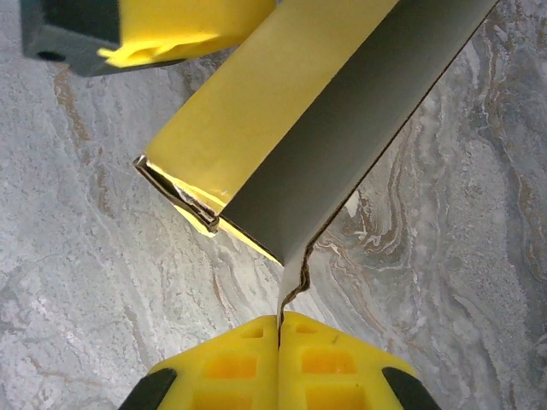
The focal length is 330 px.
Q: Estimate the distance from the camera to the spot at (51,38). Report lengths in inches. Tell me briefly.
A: Estimated at 2.9 inches.
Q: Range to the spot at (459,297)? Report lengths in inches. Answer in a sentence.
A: It's roughly 9.9 inches from the lens.
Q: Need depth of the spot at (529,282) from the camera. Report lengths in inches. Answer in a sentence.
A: Its depth is about 10.4 inches.
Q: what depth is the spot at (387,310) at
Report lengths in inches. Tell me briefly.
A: About 9.5 inches.
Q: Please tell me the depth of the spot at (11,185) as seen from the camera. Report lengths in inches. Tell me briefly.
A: About 8.3 inches from the camera.
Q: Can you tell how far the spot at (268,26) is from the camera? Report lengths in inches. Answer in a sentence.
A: The depth is 4.2 inches.
